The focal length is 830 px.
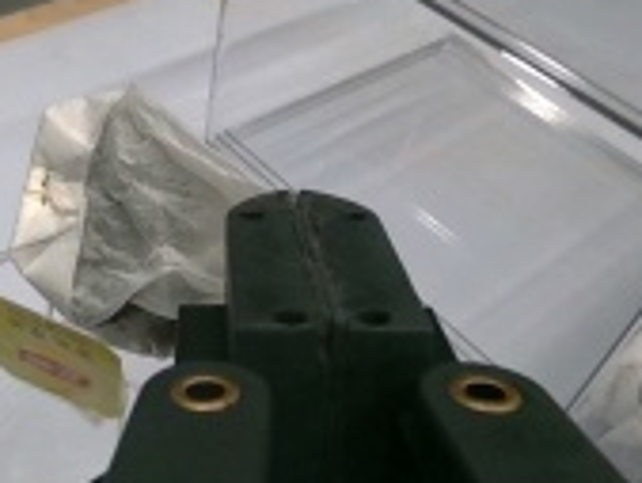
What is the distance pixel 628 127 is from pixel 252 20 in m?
0.127

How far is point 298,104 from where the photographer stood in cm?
27.0

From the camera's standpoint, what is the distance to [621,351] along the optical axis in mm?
222

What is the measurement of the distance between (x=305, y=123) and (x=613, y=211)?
104 millimetres

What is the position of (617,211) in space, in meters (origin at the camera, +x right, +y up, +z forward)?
(0.069, 0.007, 0.205)

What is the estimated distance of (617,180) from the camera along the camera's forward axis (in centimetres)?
20.1

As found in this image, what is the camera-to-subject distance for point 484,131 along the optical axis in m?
0.223

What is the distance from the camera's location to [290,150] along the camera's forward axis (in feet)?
0.931

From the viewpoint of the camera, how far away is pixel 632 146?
7.65 inches

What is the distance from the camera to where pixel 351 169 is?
0.875ft

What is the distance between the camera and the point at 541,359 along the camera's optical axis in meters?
0.245

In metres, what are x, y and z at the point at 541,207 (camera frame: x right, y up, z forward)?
(0.055, 0.009, 0.221)

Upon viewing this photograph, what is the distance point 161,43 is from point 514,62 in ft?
0.681

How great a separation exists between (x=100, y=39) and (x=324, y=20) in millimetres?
155

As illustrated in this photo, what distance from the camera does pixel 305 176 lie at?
0.933ft

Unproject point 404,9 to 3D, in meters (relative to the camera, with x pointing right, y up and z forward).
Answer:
(0.021, 0.061, 0.221)

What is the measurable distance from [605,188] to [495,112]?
1.30 inches
